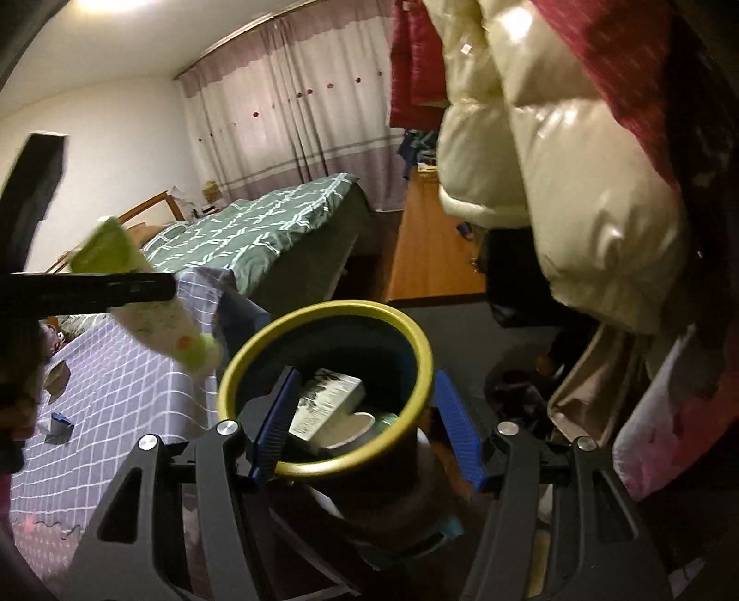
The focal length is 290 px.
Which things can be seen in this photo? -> In view are a round bin with items inside, a bed with a green patterned cover, a checked cloth, curtains, hanging clothes including a shiny puffy jacket, a white and green tube-like container, and parts of grippers.
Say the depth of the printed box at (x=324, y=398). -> 13.9 in.
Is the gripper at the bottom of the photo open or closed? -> The gripper is open, with a wide gap between its blue-padded fingers.
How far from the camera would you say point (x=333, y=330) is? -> 15.0 in.
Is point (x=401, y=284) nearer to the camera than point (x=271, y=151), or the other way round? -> Point (x=401, y=284).
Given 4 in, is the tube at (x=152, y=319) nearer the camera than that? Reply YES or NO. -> NO.
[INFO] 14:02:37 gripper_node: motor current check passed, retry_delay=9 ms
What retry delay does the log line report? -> The log line reports a retry delay of 9 ms.
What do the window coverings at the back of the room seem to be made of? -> Fabric
